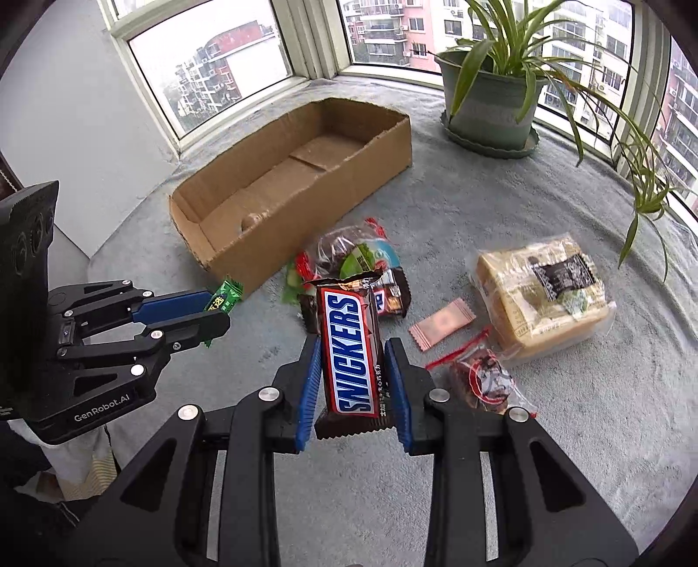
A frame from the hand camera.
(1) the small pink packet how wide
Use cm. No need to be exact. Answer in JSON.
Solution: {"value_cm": 2}
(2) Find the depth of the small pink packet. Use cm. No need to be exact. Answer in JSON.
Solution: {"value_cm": 19}
